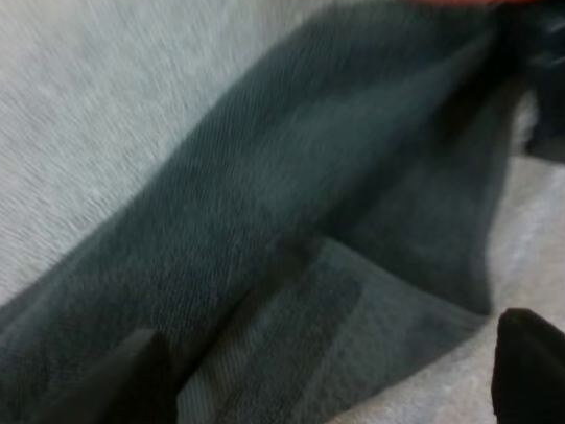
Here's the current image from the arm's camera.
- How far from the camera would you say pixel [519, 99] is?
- Pixel [519, 99] sits about 0.295 metres away.
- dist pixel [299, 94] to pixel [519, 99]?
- Around 0.104 metres.
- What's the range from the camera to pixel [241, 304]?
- It's 0.261 metres away.
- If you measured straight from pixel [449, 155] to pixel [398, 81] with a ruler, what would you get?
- My estimate is 0.044 metres.
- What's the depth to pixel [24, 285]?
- I'd estimate 0.274 metres.
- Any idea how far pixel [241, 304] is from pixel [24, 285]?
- ~0.093 metres
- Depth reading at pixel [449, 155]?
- Depth: 0.294 metres.
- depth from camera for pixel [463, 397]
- Around 0.265 metres.
